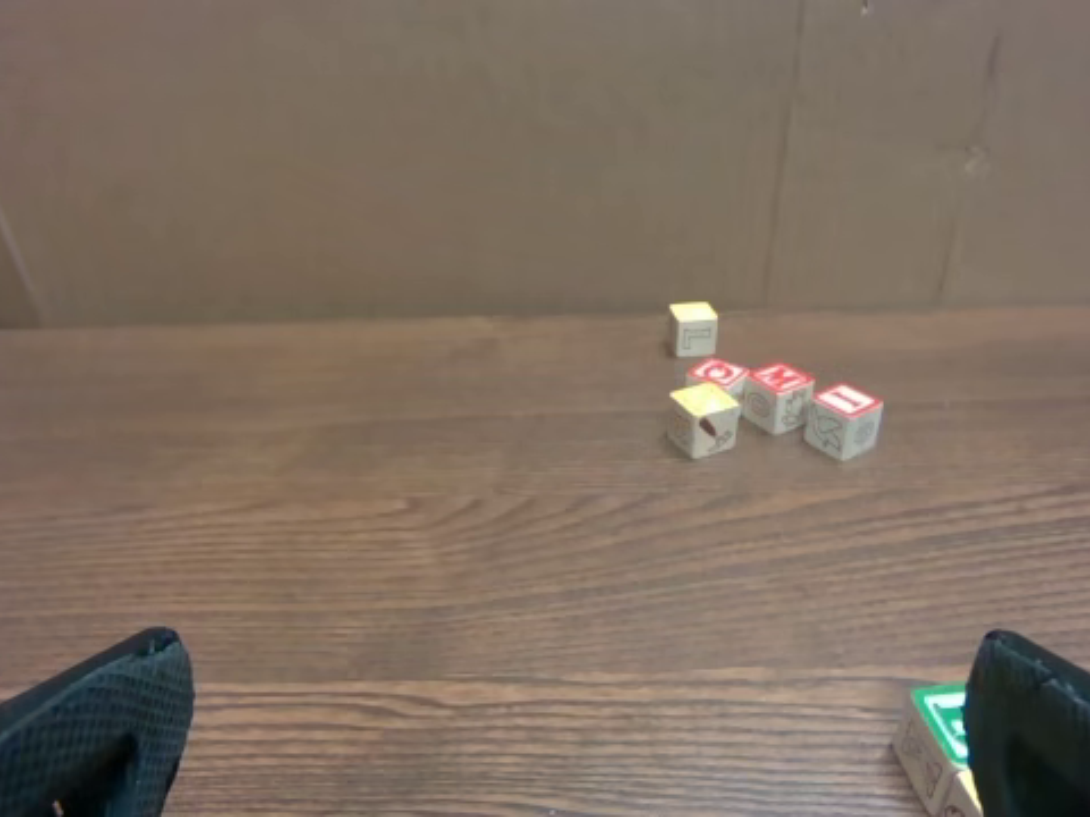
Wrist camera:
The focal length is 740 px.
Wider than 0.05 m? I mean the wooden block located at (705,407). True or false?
false
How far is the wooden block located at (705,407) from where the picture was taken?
The depth is 0.421 m.
